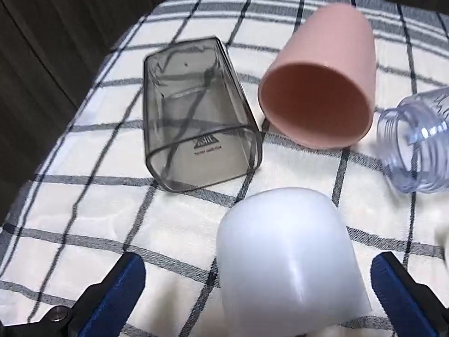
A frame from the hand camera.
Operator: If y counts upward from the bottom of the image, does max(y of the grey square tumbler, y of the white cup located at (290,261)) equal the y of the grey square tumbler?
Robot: yes
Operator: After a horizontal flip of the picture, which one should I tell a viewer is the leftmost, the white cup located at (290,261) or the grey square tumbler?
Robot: the white cup
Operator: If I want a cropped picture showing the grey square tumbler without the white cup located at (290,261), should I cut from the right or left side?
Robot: right
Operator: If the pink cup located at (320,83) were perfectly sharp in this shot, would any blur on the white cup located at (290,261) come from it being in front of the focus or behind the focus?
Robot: in front of the focus
